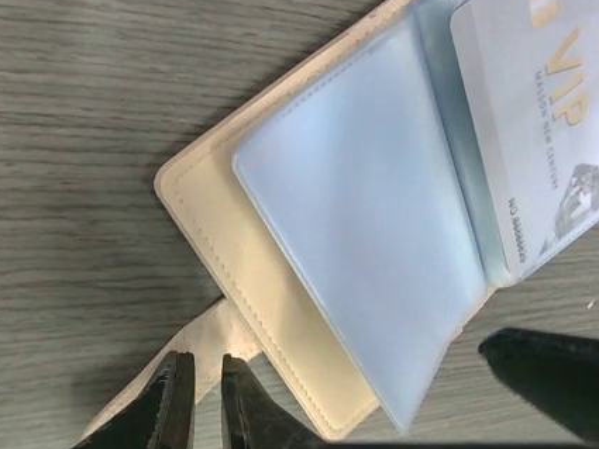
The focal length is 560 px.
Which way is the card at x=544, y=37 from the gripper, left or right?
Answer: Should be right.
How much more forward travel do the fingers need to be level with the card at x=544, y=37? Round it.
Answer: Around 6 cm to go.
